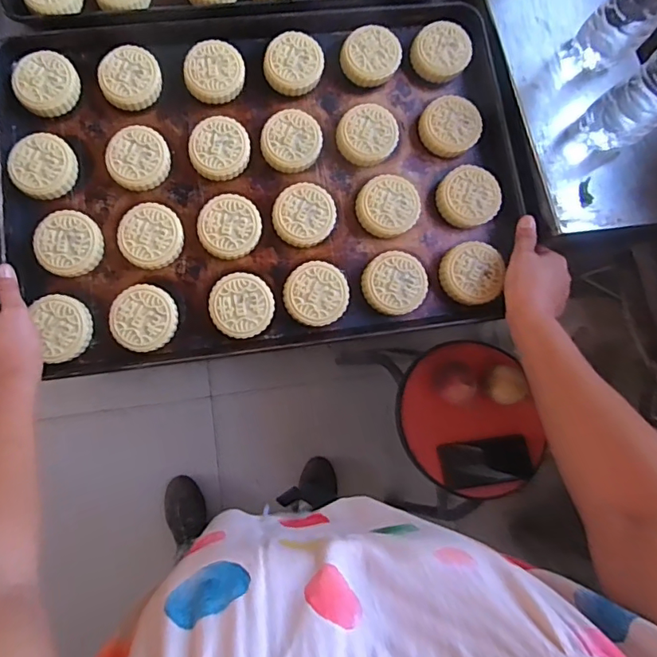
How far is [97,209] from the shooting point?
52.3 cm

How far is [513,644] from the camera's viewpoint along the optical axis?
0.276m

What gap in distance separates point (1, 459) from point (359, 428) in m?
1.157

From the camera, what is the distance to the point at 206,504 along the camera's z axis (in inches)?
51.13

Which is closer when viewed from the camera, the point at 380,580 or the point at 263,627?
the point at 263,627

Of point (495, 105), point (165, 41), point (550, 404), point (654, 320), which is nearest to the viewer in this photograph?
point (550, 404)

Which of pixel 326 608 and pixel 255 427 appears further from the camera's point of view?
pixel 255 427

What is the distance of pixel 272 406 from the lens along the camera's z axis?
144.2cm

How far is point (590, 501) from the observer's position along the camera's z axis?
419mm

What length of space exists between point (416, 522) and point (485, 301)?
27.0cm

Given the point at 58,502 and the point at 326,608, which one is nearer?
the point at 326,608

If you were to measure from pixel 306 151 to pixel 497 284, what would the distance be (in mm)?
269

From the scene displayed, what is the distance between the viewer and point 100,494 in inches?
49.16

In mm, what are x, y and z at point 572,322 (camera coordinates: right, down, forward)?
(481, -23, 1059)

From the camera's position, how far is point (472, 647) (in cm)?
27.9

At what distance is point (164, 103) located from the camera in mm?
544

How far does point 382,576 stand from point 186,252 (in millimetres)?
381

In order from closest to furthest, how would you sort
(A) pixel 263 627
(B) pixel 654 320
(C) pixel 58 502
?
1. (A) pixel 263 627
2. (B) pixel 654 320
3. (C) pixel 58 502

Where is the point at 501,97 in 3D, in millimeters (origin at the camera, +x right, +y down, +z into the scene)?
(208, -286, 592)

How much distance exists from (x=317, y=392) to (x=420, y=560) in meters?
1.147

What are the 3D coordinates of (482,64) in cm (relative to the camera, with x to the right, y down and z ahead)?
(18.9, -33.2, 59.6)

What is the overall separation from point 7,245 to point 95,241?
0.095 m

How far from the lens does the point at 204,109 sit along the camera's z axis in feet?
1.820
